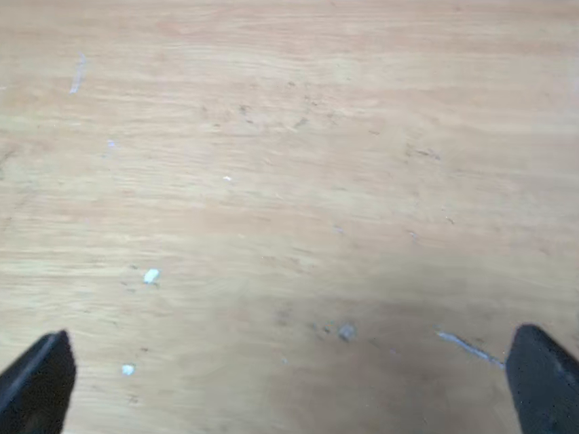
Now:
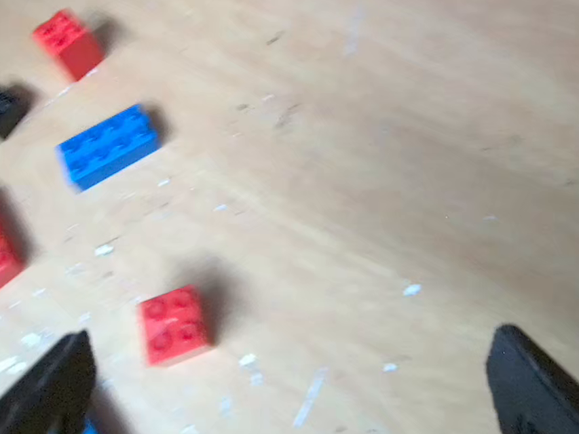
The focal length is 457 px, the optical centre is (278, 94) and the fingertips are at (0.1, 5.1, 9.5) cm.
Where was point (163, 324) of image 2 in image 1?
out of view
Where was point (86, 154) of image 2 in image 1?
out of view
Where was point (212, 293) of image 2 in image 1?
out of view
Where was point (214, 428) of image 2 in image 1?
out of view
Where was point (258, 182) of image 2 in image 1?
out of view
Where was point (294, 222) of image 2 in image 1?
[2, 264]
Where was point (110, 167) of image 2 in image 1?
out of view
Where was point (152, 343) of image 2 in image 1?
out of view
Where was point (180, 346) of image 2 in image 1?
out of view
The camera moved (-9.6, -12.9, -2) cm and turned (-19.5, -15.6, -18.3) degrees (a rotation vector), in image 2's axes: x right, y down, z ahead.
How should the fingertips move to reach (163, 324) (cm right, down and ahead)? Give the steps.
Same point in image 1: out of view, so can't triangulate
Depth ≈ 25.5 cm
Right of the camera ≈ -6.5 cm
Down from the camera ≈ 12.0 cm
From the fingertips = (right, down, depth) - fingertips = (-6.5, 12.0, 25.5) - (0.1, 5.1, 9.5) = (-6.6, 6.9, 16.0) cm
Would closing now pinch that exact spot? no
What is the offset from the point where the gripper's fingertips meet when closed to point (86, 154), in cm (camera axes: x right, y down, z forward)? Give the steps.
Same point in image 1: out of view, so can't triangulate
Depth ≈ 32.3 cm
Right of the camera ≈ -13.6 cm
Down from the camera ≈ 4.0 cm
From the fingertips = (right, down, depth) - fingertips = (-13.6, 4.0, 32.3) - (0.1, 5.1, 9.5) = (-13.7, -1.1, 22.8) cm
Would closing now pinch that exact spot? no
